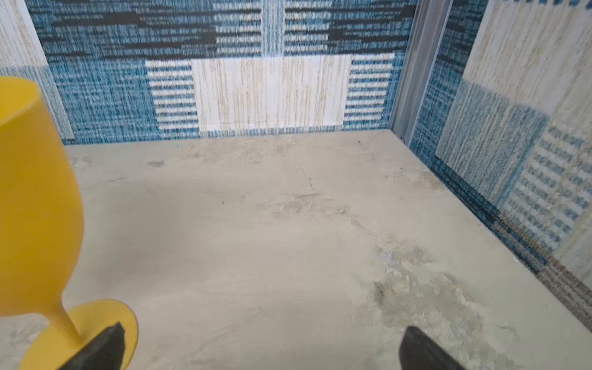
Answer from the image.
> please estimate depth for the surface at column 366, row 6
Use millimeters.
434 mm.
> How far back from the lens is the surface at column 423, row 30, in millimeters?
445 mm.
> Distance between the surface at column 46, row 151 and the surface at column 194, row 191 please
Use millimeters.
228 mm.
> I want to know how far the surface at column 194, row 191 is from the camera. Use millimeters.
331 mm.
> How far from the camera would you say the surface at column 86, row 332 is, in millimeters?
190 mm.
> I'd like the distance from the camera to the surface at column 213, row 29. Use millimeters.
408 mm.
